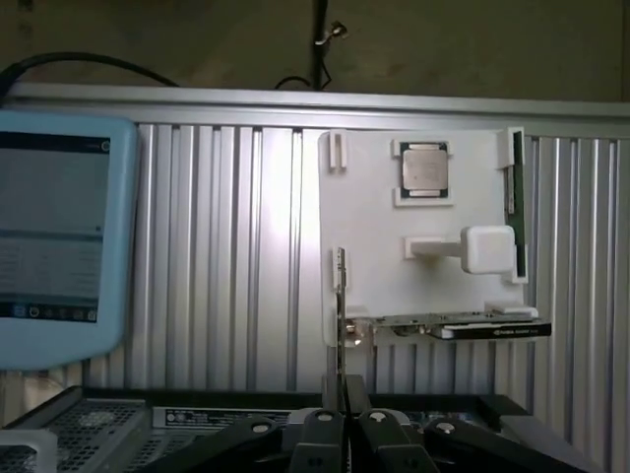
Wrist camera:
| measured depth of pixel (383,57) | 1273 millimeters. |
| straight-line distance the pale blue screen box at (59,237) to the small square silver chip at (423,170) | 337 millimeters. |
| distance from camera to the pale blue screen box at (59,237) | 342 millimeters. |
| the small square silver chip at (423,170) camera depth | 364 millimeters. |
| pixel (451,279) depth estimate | 375 millimeters. |
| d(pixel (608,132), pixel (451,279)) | 224 millimeters. |
